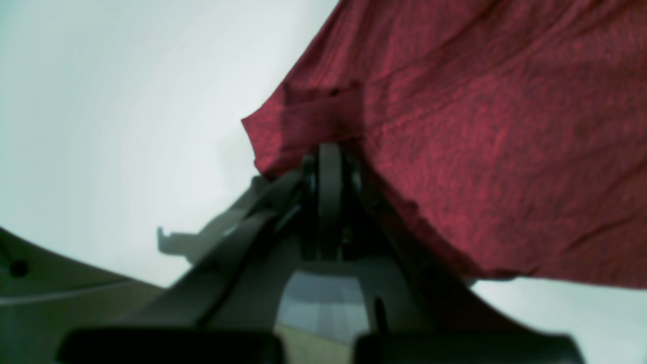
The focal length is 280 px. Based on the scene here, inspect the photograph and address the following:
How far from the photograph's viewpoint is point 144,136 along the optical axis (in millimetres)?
148

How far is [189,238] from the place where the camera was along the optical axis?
0.15 metres

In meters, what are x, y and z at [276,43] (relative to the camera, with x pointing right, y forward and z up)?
(-0.026, 0.135, 0.070)

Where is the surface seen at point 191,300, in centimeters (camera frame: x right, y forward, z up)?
(-2.7, 5.5, -2.3)

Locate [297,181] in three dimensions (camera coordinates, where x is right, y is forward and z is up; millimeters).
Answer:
(-12, 100, 1)

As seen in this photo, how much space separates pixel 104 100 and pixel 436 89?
176mm

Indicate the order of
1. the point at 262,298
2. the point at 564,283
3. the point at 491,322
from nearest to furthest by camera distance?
the point at 491,322 < the point at 262,298 < the point at 564,283

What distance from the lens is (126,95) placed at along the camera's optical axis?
15.0 cm

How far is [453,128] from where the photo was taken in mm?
124

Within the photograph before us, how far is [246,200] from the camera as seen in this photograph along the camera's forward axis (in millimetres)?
141

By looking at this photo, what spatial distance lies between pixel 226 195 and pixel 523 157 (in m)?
0.14

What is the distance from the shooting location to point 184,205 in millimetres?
146

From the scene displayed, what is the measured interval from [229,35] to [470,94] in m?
0.12

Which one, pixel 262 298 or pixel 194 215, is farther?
pixel 194 215

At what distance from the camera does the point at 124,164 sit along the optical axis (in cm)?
15.0

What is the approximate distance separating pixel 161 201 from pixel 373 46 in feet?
0.43

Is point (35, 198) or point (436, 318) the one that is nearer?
point (436, 318)

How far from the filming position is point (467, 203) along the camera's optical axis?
12.2 centimetres

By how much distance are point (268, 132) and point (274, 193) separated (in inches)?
1.77

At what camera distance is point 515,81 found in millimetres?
116

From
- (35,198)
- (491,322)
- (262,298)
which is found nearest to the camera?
(491,322)

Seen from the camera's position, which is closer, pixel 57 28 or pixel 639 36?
pixel 639 36

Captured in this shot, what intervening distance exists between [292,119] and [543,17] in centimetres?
11.0
